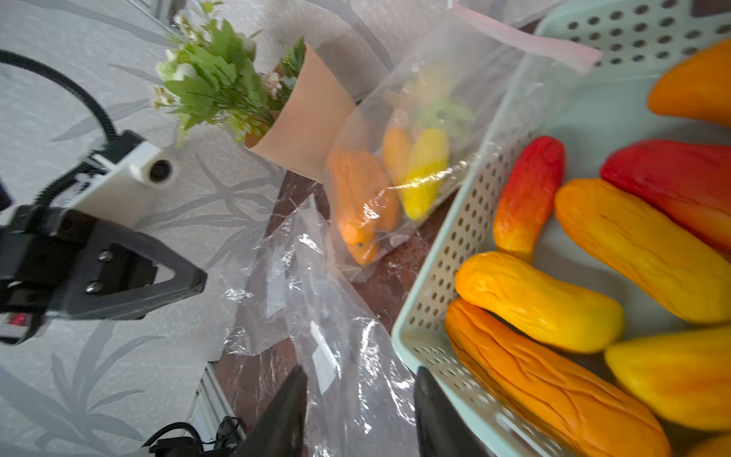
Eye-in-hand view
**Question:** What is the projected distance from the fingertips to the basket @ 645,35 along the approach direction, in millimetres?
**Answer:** Around 200 millimetres forward.

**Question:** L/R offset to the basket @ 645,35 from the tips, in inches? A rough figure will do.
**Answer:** Should be 9 inches right.

